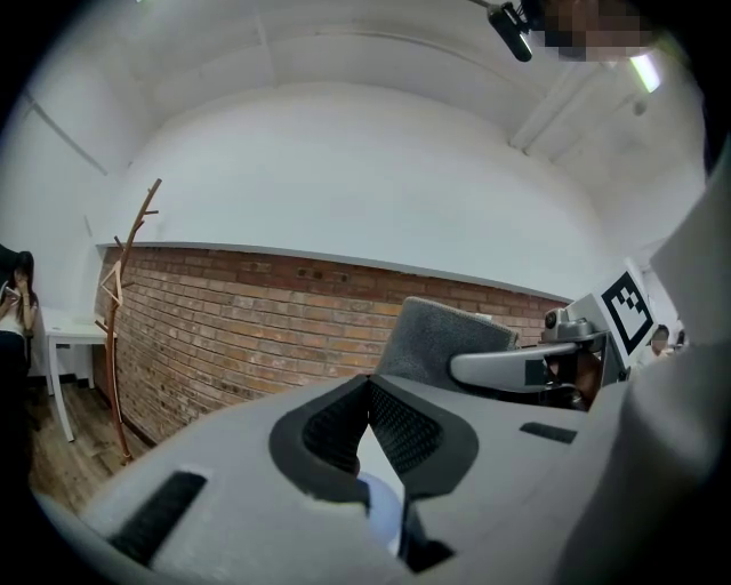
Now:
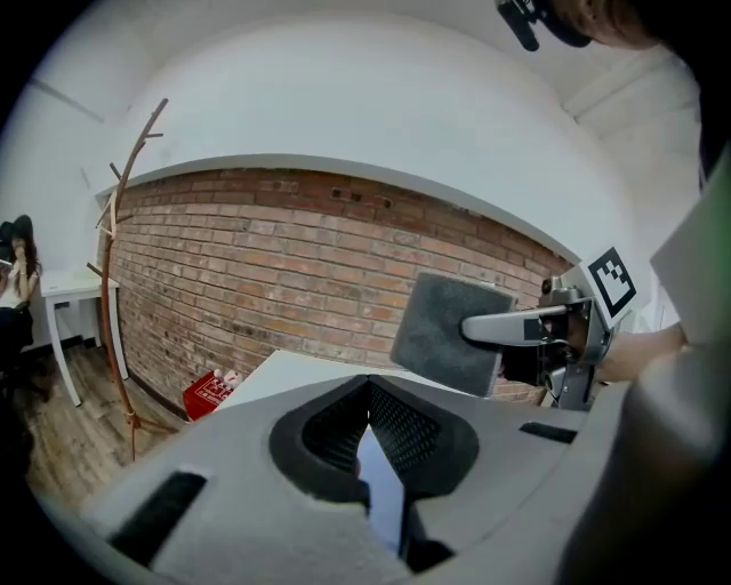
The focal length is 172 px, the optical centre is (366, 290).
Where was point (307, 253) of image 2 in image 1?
[280, 324]
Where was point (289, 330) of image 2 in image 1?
[268, 389]
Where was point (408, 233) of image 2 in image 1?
[362, 301]
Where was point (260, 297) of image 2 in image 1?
[244, 361]
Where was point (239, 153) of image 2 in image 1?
[221, 242]
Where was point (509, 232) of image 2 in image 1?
[459, 283]
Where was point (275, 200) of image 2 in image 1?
[254, 279]
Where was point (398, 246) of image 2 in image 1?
[354, 313]
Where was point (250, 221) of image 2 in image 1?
[234, 296]
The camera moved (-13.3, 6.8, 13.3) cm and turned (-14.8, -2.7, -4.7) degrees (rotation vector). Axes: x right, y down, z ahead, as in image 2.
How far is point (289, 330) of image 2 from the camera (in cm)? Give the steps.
Match in image 1: (268, 389)
Lens distortion: too large to triangulate
Estimated depth: about 62.1 cm
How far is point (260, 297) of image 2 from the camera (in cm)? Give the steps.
Match in image 1: (244, 361)
Lens distortion: too large to triangulate
Estimated depth: about 60.8 cm
